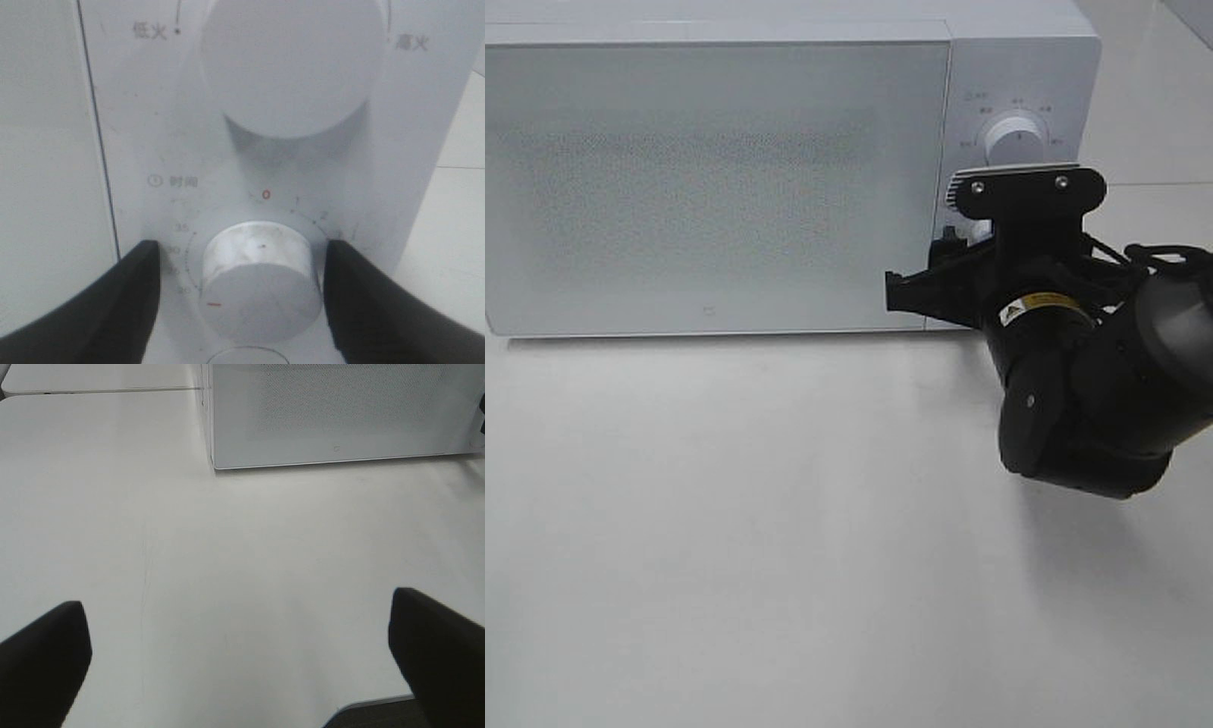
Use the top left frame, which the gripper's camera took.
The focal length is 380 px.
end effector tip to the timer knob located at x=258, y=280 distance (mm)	15
